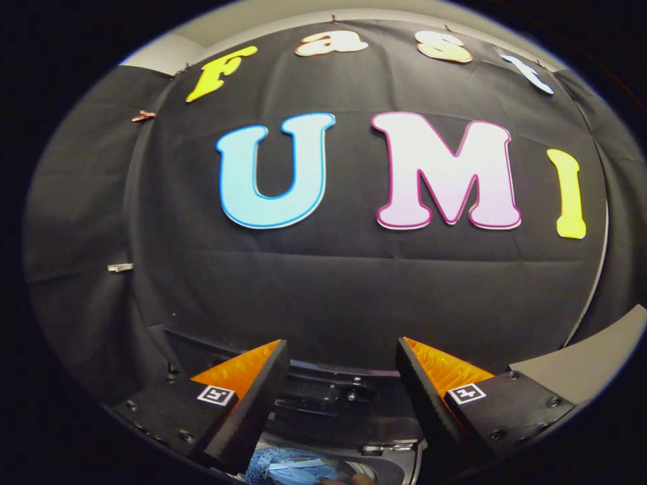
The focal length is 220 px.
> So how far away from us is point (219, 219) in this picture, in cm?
55.6
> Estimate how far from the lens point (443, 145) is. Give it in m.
0.404
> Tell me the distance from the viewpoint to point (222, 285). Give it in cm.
57.0
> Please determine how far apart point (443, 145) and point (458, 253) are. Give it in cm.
28.8
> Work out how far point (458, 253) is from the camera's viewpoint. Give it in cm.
41.9
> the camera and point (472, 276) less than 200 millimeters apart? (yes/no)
no
